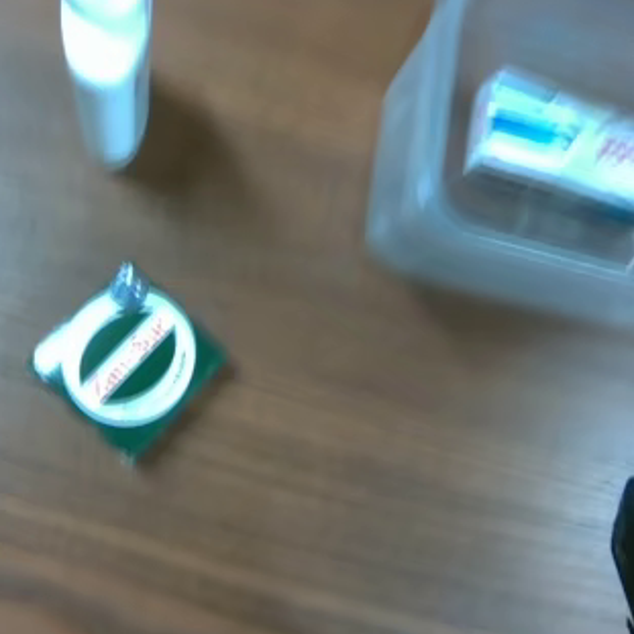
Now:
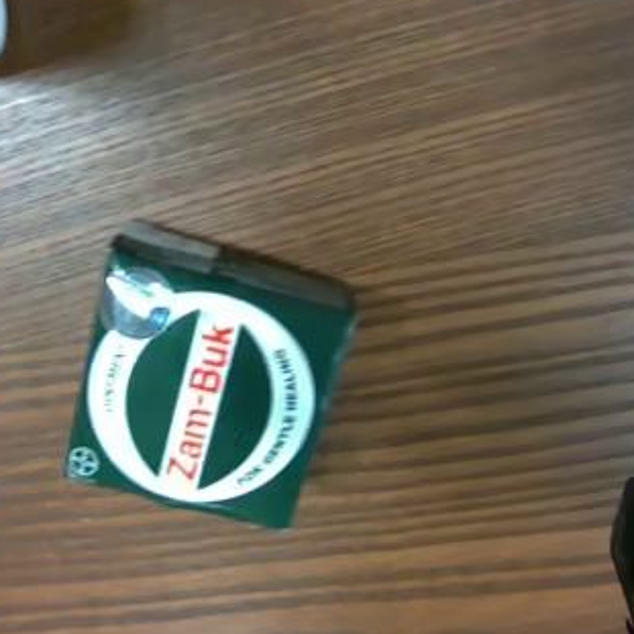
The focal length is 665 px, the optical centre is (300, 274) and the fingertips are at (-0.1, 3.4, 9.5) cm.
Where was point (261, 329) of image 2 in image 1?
[182, 334]
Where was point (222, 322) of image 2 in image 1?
[165, 320]
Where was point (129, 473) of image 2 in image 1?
[66, 377]
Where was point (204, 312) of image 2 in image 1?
[158, 312]
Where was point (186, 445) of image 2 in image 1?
[110, 375]
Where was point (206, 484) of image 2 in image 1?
[107, 403]
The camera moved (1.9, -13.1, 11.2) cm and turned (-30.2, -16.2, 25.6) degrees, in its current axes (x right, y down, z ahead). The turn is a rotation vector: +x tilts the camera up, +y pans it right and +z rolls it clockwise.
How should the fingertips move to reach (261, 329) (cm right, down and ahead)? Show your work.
In image 1: (182, 334)
Lens distortion: small
With the camera's turn undone = (182, 334) rotated by (30.2, 16.2, -25.6) degrees = (324, -19)
Parallax in y = -19 - 329 = -348 px
Pixels from centre = -19 - 274 = -293 px
Depth = (focal length * move down - pixels from centre * move ahead) / parallax = (665 * (-13.1) - (-293) * 11.2) / (-348) = (-8711.5 - (-3281.6)) / (-348) = -5429.9 / (-348) = 15.6 cm
Right of the camera = (x - centre x) * depth / focal length = (261 - 300) * 15.6 / 665 = -0.9 cm
Down from the camera = (y - centre y) * depth / focal length = (329 - 274) * 15.6 / 665 = 1.3 cm
Offset = (right, down, depth) - fingertips = (-0.9, 1.3, 15.6) - (-0.1, 3.4, 9.5) = (-0.8, -2.1, 6.1) cm
Between the fingers? no
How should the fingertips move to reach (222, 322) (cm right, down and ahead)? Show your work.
In image 1: (165, 320)
Lens distortion: small
With the camera's turn undone = (165, 320) rotated by (30.2, 16.2, -25.6) degrees = (301, -24)
Parallax in y = -24 - 322 = -346 px
Pixels from centre = -24 - 274 = -298 px
Depth = (focal length * move down - pixels from centre * move ahead) / parallax = (665 * (-13.1) - (-298) * 11.2) / (-346) = (-8711.5 - (-3337.6)) / (-346) = -5373.9 / (-346) = 15.5 cm
Right of the camera = (x - centre x) * depth / focal length = (222 - 300) * 15.5 / 665 = -1.8 cm
Down from the camera = (y - centre y) * depth / focal length = (322 - 274) * 15.5 / 665 = 1.1 cm
Offset = (right, down, depth) - fingertips = (-1.8, 1.1, 15.5) - (-0.1, 3.4, 9.5) = (-1.7, -2.3, 6.0) cm
Between the fingers? no
